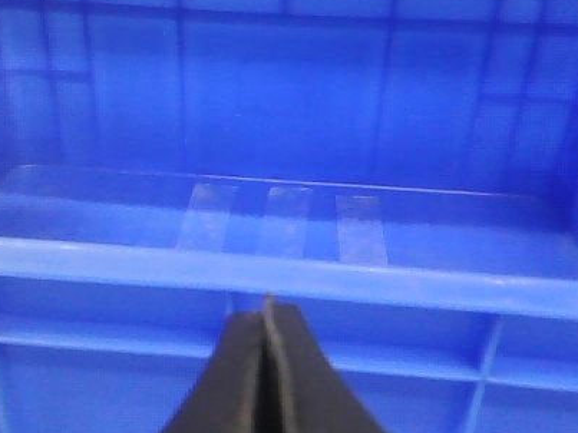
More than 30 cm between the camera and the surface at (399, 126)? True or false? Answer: True
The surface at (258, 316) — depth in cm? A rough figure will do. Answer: 11
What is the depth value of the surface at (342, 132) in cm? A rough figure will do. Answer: 49
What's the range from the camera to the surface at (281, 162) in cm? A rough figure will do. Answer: 51
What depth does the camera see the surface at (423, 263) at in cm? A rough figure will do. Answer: 46
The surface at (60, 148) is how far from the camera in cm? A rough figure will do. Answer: 51
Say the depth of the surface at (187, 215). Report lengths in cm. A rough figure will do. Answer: 48
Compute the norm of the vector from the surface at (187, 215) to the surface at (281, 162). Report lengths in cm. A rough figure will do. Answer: 8
